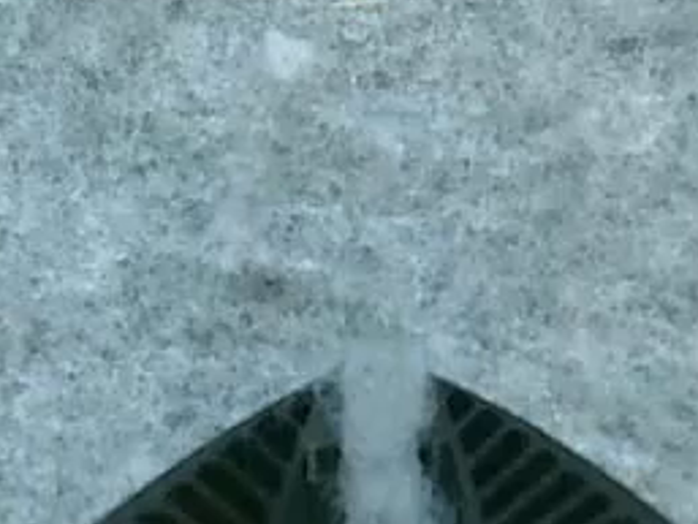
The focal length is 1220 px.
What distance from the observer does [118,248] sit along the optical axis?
0.144 meters

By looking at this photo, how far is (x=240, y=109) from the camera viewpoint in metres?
0.140

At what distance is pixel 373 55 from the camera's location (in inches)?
5.36

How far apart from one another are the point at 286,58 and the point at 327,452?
45mm

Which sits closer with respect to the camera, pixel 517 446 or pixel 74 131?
pixel 517 446

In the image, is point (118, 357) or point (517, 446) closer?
point (517, 446)

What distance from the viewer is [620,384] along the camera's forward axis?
0.129 meters

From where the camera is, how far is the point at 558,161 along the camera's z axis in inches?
5.15

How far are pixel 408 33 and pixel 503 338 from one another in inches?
1.39

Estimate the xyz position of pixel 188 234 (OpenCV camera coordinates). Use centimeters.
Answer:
(-1.8, -0.3, 14.2)

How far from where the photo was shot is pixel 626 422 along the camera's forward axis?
129 mm

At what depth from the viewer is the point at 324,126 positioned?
0.452 feet

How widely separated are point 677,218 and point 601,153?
0.035 feet

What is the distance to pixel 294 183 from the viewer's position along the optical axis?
13.9 centimetres

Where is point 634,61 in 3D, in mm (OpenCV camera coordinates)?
(30, -21, 129)

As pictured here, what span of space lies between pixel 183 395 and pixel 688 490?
2.25 inches

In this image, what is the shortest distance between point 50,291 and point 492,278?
5.3 centimetres

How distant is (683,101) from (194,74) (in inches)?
2.17

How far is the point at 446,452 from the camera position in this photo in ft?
0.408

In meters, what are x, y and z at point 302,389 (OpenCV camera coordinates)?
(-0.005, 0.014, 0.136)

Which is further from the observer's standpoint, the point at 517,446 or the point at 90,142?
the point at 90,142
